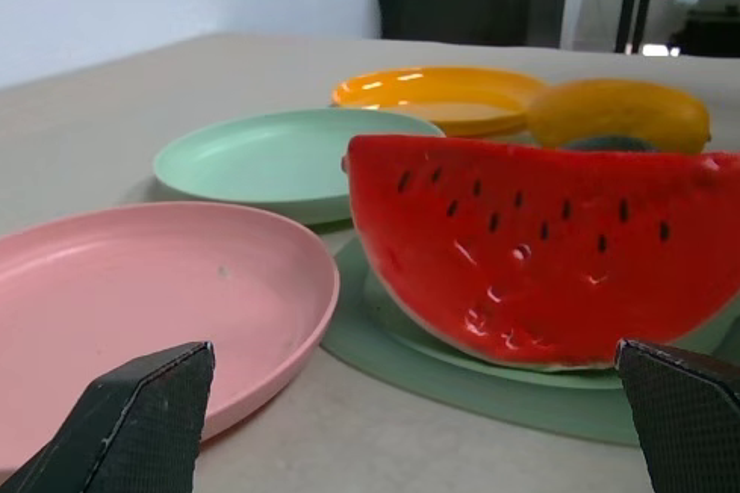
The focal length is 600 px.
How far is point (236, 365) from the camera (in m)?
0.229
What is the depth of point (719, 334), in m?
0.234
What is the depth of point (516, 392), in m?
0.211
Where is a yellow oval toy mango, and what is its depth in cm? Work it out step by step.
Pixel: (656, 114)
Edge pixels: (530, 111), (709, 118)
Apparent size = √((709 − 530)² + (118 − 111)²) = 179 px
Real size ≈ 10.6 cm
Distance from the camera = focal length × real size ÷ apparent size = 600 × 10.6 ÷ 179 = 35.5 cm
